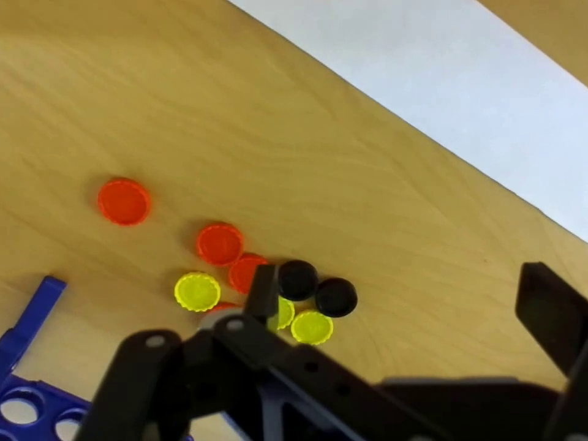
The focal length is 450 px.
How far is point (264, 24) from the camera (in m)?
0.246
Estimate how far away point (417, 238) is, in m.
0.312
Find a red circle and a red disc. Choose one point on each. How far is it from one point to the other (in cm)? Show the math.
Red circle: pixel (124, 198), depth ≈ 28.5 cm
Red disc: pixel (219, 239), depth ≈ 30.5 cm
Offset across the image ≈ 6.2 cm
Depth offset = 30.5 - 28.5 = 2.0 cm
Distance = √(offset across the image² + depth offset²) = √(6.2² + 2.0²) = 6.5 cm
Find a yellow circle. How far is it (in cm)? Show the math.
Position in the image: (198, 288)
Opposite edges: (174, 292), (220, 292)
Size in pixels = 220 - 174 = 46 px
Physical size ≈ 3.2 cm
Depth = focal length × physical size / size in pixels = 450 × 3.2 / 46 = 31.3 cm
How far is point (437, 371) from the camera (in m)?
0.370
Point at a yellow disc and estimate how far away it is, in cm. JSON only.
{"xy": [290, 308], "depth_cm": 33.2}
